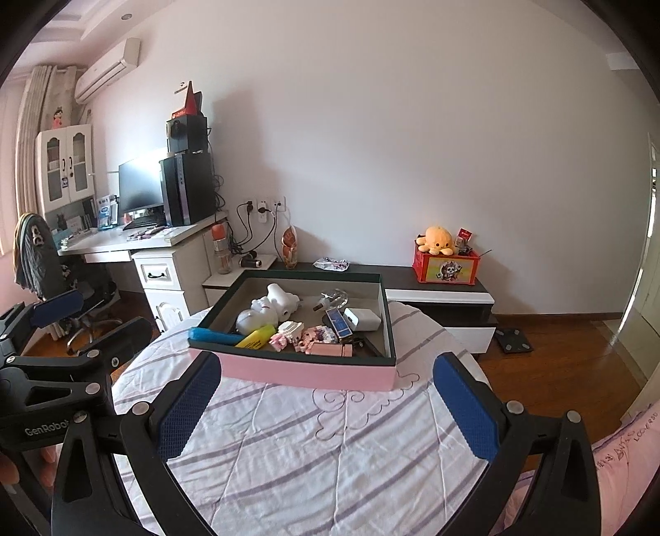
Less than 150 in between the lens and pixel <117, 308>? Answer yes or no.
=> Yes.
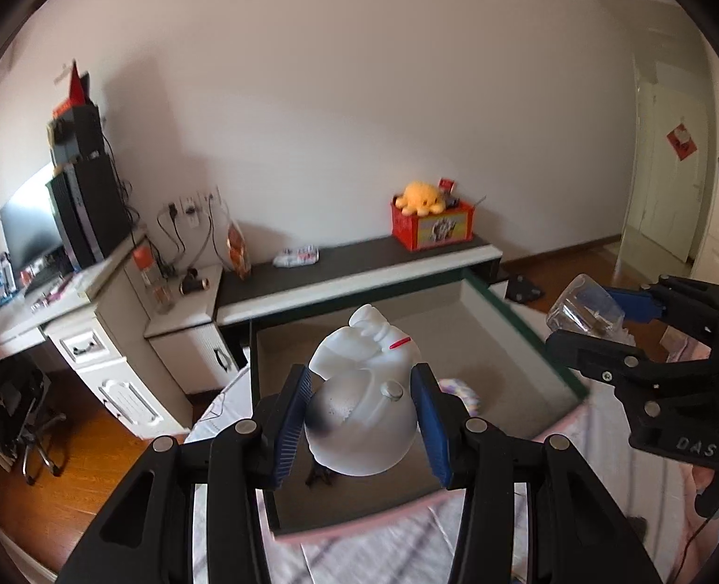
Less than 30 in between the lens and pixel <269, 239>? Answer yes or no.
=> No.
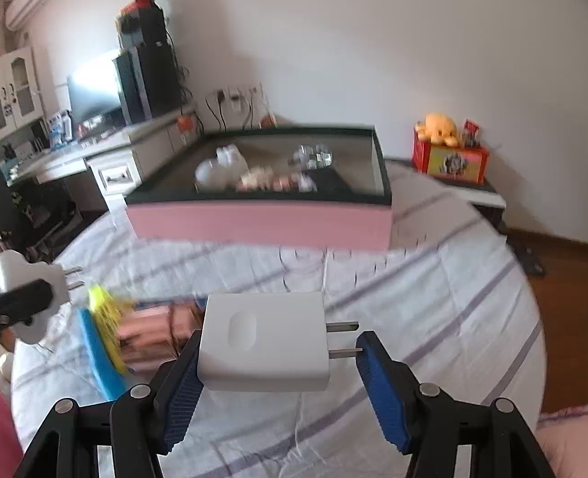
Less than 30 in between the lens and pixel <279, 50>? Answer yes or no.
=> No.
